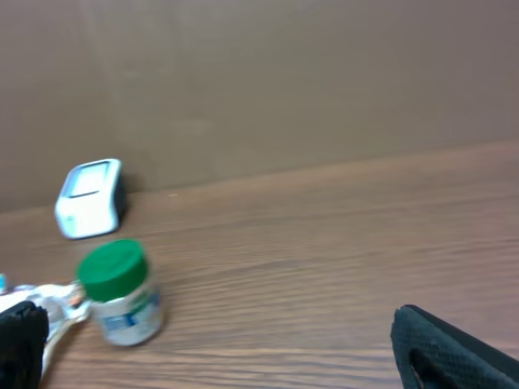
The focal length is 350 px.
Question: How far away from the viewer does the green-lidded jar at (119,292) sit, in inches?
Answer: Roughly 12.2 in.

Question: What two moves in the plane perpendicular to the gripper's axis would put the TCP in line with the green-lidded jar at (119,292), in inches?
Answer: Left by 3.7 in and down by 5.4 in.

